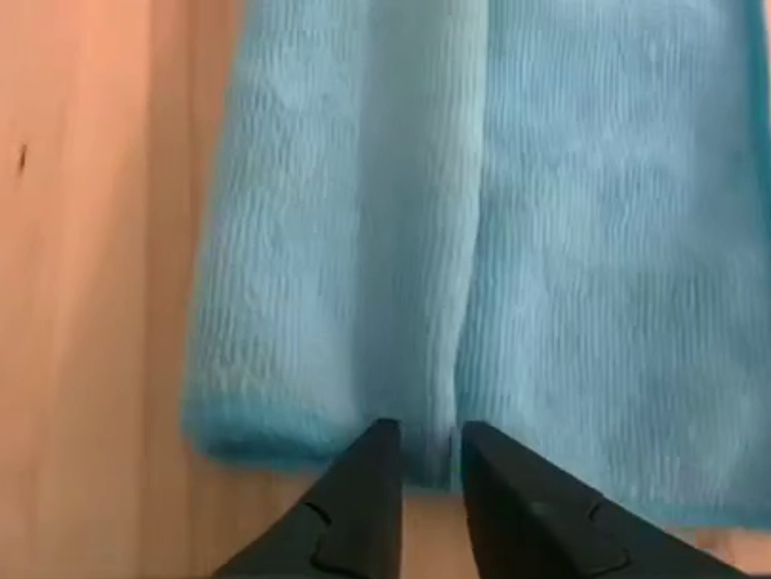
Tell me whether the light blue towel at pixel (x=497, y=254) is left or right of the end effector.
Right.
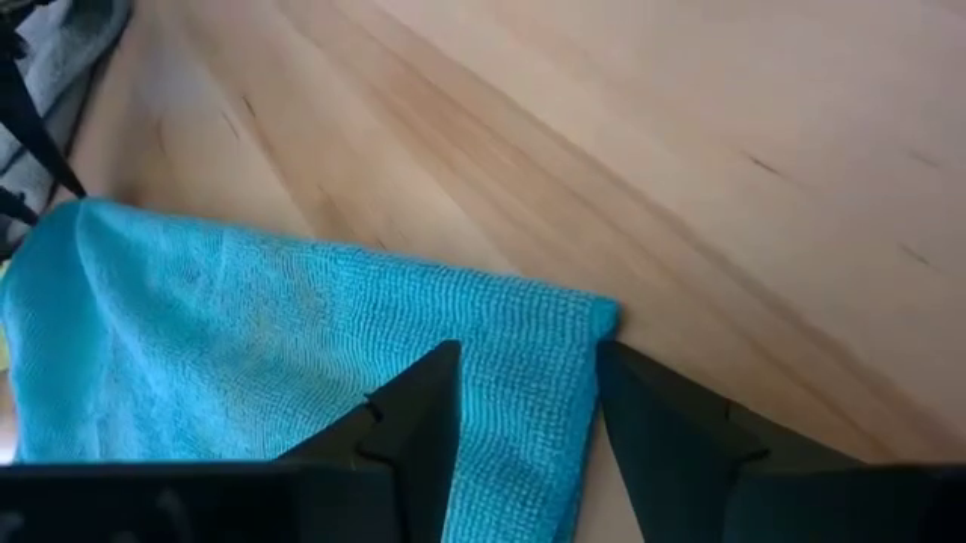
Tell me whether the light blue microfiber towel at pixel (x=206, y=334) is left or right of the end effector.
Left.
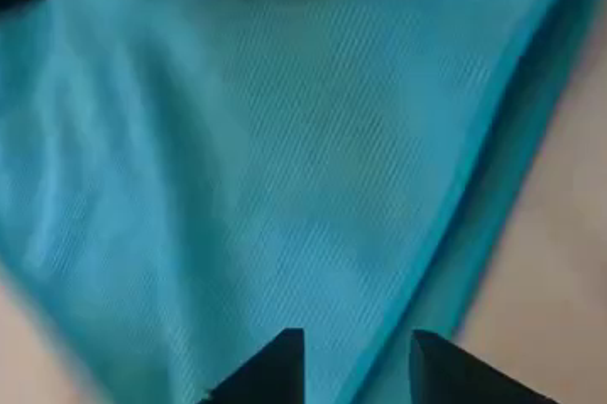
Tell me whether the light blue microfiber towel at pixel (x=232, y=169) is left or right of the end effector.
Left.
